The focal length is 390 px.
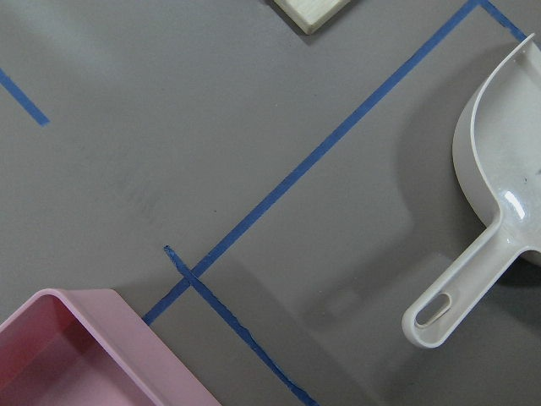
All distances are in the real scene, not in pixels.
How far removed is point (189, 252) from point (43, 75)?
8.92 inches

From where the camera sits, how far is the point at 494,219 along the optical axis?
1.042ft

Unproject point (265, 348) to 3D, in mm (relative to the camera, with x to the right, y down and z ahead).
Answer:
(-5, 132, 362)

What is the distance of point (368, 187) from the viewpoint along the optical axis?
377mm

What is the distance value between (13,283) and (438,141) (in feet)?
1.393

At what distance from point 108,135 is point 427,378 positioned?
0.376 m

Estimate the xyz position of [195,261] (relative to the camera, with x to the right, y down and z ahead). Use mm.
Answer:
(-71, 53, 369)

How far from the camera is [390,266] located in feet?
1.213

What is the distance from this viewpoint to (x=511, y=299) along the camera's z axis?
36.8cm

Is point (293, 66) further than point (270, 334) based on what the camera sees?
Yes

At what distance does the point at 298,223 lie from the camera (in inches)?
14.69

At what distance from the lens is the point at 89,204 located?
373 millimetres

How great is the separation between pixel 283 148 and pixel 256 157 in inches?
1.09

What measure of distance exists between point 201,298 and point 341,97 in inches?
9.22

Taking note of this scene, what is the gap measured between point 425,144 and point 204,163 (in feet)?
0.702

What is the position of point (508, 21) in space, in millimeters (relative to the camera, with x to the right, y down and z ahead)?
(240, -185, 394)

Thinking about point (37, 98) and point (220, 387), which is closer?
point (220, 387)

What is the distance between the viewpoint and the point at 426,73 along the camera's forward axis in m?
0.388

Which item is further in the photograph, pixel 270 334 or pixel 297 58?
pixel 297 58

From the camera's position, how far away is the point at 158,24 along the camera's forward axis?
0.391 meters

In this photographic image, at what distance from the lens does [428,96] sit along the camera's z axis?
1.265ft
